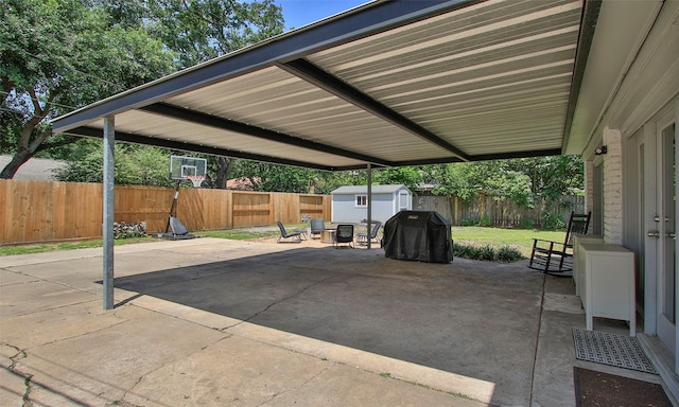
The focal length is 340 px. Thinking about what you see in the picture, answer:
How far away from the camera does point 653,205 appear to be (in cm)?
321

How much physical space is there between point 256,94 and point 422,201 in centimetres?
1737

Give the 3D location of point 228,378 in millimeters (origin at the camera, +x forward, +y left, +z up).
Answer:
(2619, 846, -1339)

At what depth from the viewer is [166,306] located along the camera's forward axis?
4.49 m

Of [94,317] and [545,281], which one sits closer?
[94,317]

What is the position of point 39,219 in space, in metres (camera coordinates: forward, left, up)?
(10.25, 8.95, -0.49)

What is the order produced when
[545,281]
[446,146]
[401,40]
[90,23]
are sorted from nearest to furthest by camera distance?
1. [401,40]
2. [545,281]
3. [446,146]
4. [90,23]

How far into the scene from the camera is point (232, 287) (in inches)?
219

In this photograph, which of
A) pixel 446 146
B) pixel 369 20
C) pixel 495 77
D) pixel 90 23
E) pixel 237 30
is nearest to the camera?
pixel 369 20

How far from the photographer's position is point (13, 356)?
298 cm

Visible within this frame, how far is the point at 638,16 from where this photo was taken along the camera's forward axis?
7.09 ft

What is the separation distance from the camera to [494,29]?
254 cm

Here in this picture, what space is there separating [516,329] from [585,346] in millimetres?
622

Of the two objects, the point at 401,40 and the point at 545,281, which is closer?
the point at 401,40

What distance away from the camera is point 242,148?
7664 mm

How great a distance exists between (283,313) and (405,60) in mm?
3171

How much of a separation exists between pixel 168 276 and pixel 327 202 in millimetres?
16765

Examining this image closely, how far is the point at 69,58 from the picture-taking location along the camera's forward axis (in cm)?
1161

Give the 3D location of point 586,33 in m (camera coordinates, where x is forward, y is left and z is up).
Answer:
(2.41, -1.73, 1.20)

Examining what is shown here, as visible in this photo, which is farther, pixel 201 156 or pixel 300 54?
pixel 201 156

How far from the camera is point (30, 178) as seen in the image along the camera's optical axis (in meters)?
16.0

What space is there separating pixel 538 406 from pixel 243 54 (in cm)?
341

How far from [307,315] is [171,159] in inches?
427
